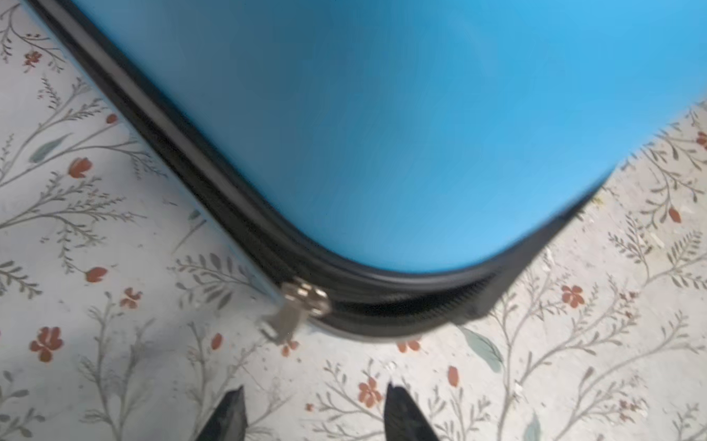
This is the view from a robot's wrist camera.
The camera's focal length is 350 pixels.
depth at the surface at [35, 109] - 22.8 cm
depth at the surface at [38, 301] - 18.1 cm
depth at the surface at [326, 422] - 18.3 cm
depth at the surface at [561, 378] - 21.0 cm
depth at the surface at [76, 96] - 23.7 cm
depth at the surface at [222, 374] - 18.3 cm
